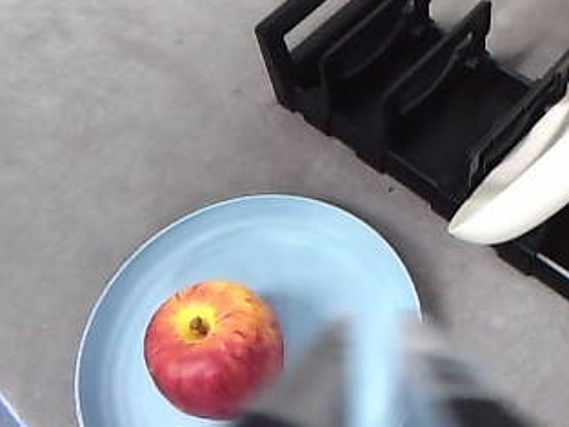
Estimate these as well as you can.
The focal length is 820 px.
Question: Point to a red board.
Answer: No red board visible

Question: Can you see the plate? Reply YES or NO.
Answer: YES

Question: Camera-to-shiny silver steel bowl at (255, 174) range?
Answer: No shiny silver steel bowl visible

